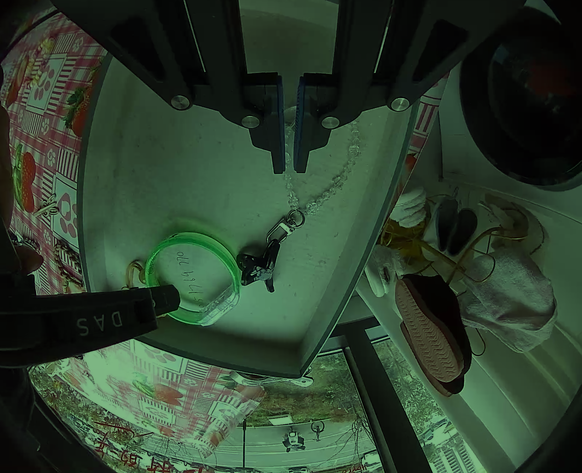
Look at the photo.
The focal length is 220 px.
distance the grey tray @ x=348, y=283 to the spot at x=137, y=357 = 10.8 inches
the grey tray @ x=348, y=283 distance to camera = 5.9 inches
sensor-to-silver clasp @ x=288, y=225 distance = 6.1 inches
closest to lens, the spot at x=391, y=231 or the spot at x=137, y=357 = The spot at x=137, y=357
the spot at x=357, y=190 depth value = 6.2 inches
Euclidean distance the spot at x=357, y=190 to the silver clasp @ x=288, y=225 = 2.2 inches
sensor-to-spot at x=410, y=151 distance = 5.4 inches
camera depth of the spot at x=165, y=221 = 6.0 inches
